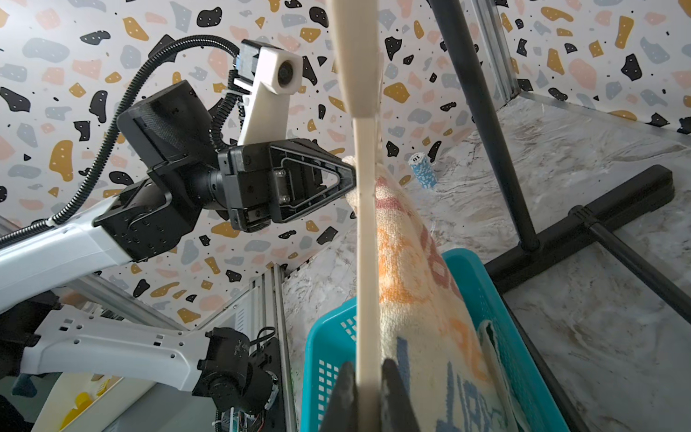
[request] Estimate depth: point (517,155). Give it in millimeters. Number only.
[reply] 587
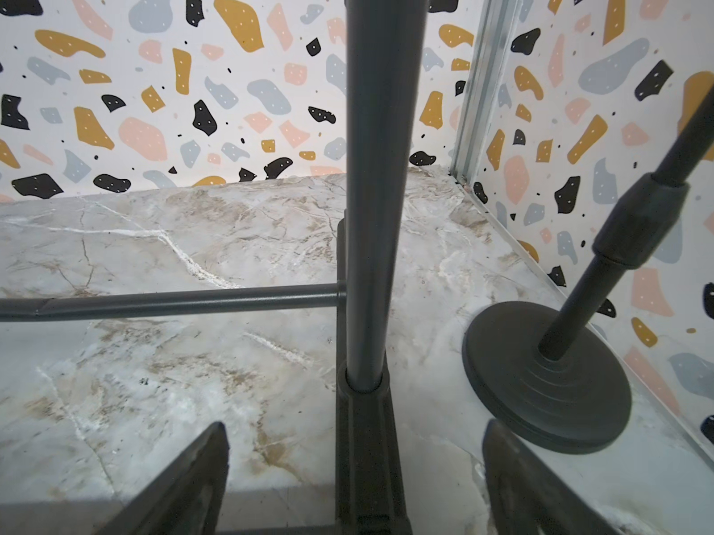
[request] Estimate depth: point (615,121). Give it in millimeters. Number only.
[reply] 291
